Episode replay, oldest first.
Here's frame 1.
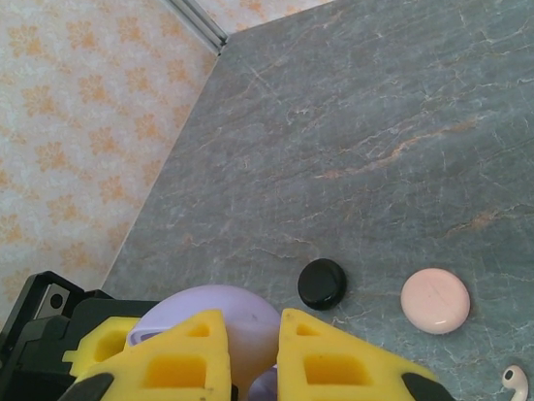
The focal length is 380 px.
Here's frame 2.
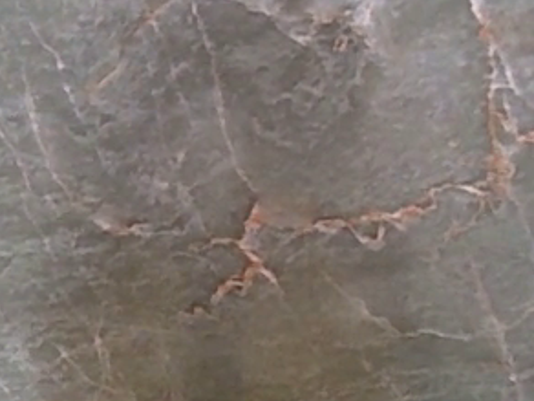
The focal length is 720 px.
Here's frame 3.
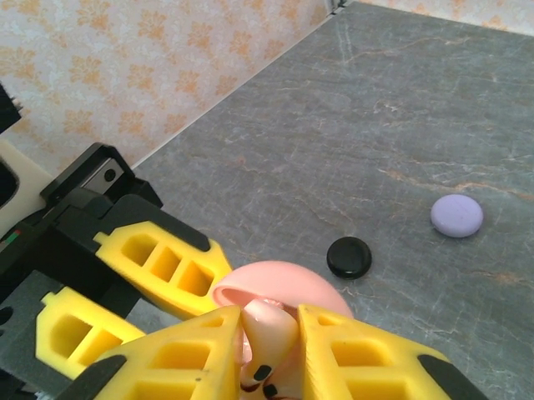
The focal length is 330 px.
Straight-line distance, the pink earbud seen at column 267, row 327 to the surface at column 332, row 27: 71.9 centimeters.
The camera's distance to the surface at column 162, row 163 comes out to 60.0 centimeters.
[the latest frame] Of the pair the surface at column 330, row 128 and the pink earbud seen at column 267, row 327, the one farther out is the surface at column 330, row 128.
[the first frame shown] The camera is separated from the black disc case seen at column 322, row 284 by 35.9 centimeters.
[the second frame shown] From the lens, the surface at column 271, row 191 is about 8.7 centimeters away.
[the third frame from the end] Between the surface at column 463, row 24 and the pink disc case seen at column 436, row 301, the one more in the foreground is the pink disc case seen at column 436, row 301.
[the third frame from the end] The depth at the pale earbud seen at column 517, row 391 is 25.2 centimeters.
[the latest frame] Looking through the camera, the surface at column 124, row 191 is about 15.4 centimeters away.
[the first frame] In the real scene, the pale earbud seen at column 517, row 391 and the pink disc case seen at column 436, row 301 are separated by 6.9 centimeters, point to point.
